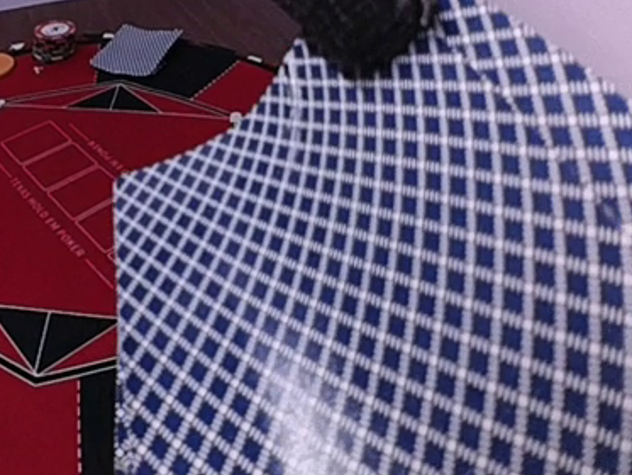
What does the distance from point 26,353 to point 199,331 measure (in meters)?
0.250

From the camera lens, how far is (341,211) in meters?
0.071

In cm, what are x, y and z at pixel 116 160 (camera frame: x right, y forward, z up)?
(-14.4, 39.5, 5.6)

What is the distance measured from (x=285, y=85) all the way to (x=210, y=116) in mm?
381

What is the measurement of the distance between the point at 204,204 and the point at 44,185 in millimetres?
327

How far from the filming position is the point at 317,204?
7.3 cm

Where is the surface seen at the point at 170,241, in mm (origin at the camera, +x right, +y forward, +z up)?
(-21, 83, -1)

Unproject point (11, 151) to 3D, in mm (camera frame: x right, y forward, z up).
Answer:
(-225, 382, 63)

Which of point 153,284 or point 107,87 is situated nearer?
point 153,284

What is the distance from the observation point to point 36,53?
470 millimetres

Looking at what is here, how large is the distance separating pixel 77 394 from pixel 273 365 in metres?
0.240

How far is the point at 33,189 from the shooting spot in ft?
1.177

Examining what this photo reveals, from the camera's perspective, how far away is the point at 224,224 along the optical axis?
0.080m

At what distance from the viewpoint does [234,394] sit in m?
0.066

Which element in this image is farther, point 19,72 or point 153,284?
point 19,72

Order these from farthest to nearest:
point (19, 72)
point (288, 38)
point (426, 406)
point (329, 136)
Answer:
point (288, 38)
point (19, 72)
point (329, 136)
point (426, 406)

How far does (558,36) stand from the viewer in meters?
0.562

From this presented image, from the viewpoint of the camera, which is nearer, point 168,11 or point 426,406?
point 426,406

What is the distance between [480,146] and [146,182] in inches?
2.22

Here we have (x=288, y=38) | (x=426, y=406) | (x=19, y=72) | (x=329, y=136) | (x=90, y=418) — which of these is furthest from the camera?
(x=288, y=38)

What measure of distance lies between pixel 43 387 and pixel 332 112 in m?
0.251

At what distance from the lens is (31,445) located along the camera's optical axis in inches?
9.47

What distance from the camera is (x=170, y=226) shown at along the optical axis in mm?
85
